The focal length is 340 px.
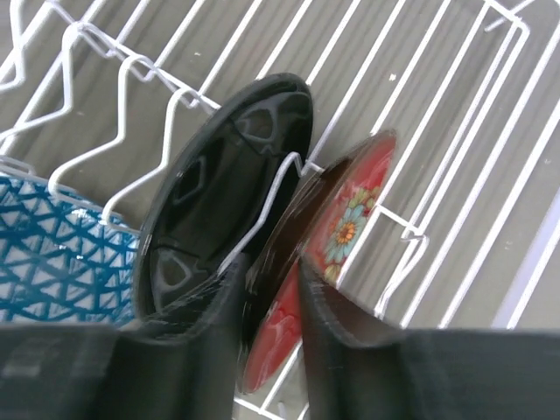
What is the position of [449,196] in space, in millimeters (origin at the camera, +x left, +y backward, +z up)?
(-146, -293, 14)

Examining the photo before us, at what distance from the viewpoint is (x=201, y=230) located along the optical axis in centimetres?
14.7

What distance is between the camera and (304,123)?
18.5cm

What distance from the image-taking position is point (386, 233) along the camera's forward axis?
283mm

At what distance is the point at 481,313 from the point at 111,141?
1.105 ft

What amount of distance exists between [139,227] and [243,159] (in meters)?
0.136

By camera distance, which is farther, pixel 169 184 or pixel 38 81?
pixel 38 81

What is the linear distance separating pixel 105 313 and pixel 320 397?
166 millimetres

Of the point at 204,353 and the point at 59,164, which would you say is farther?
the point at 59,164

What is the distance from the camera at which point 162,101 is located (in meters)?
0.246

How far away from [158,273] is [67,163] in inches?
5.95

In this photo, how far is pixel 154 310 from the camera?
0.459ft

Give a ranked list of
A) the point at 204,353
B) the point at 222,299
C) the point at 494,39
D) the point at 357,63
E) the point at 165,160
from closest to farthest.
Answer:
the point at 204,353
the point at 222,299
the point at 165,160
the point at 357,63
the point at 494,39

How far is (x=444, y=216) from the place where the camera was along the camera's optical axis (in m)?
0.293

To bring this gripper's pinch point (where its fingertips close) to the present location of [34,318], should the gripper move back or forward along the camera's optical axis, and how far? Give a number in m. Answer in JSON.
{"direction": "forward", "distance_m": 0.038}

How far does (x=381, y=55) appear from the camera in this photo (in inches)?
10.89

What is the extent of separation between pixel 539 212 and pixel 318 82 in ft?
0.775

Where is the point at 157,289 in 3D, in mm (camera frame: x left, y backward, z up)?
(49, -137, -30)

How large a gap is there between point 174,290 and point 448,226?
242 millimetres

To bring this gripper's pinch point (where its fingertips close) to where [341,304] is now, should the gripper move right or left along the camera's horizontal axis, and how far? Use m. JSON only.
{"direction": "right", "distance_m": 0.020}

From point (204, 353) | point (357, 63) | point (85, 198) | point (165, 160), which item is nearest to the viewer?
point (204, 353)

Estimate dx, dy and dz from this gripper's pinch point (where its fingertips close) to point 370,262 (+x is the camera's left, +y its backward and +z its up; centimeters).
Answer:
(-7.8, -13.2, -2.1)

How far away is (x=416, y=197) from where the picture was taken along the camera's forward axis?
287mm

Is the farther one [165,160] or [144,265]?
[165,160]

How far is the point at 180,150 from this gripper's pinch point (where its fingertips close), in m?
0.139

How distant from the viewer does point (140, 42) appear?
24.2 centimetres

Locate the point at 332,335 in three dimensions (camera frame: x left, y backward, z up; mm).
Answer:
(-10, -66, -24)
